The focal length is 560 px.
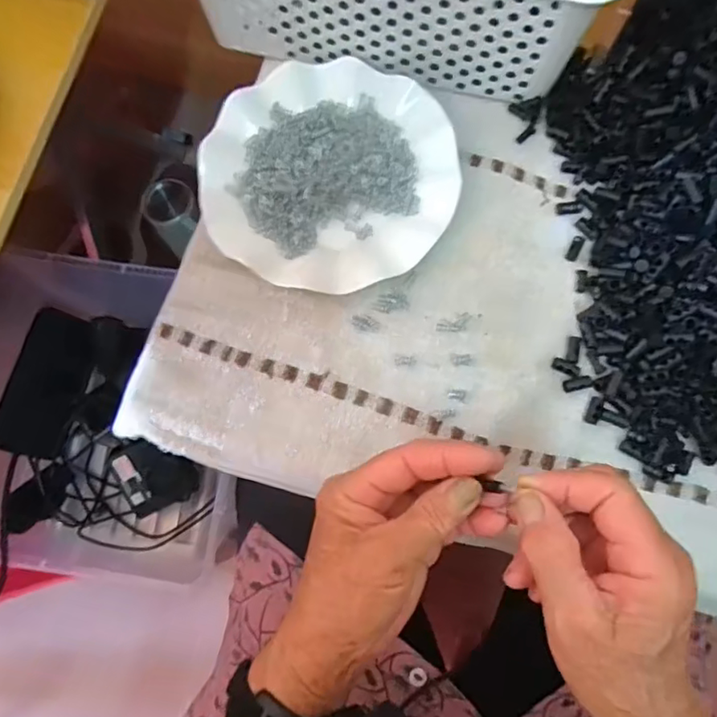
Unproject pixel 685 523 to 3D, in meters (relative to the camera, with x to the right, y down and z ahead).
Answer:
(0.214, 0.108, 0.367)

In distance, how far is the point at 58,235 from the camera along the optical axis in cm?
77.8

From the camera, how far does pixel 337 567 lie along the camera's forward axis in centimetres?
27.8

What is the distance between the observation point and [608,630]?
9.69 inches

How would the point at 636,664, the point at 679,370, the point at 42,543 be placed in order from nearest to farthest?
the point at 636,664 → the point at 679,370 → the point at 42,543

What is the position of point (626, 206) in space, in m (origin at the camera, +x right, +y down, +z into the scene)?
(0.196, -0.111, 0.409)

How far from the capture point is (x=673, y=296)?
375 millimetres

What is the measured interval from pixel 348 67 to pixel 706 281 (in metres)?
0.30

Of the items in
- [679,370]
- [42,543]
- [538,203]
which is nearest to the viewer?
[679,370]

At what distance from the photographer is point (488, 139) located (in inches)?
17.21

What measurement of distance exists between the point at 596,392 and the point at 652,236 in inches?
4.45

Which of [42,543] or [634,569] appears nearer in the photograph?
[634,569]

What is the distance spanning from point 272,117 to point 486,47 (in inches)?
6.37

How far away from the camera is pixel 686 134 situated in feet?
1.29

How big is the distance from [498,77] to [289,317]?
237 millimetres

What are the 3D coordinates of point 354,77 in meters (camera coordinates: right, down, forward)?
(-0.003, -0.216, 0.431)

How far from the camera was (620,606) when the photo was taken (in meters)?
0.25

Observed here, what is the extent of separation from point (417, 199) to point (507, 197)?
7.2 cm

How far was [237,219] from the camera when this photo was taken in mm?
405

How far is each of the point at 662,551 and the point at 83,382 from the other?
1.964ft

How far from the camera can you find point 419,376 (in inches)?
15.40

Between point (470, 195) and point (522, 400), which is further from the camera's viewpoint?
point (470, 195)

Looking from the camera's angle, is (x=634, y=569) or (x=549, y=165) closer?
(x=634, y=569)
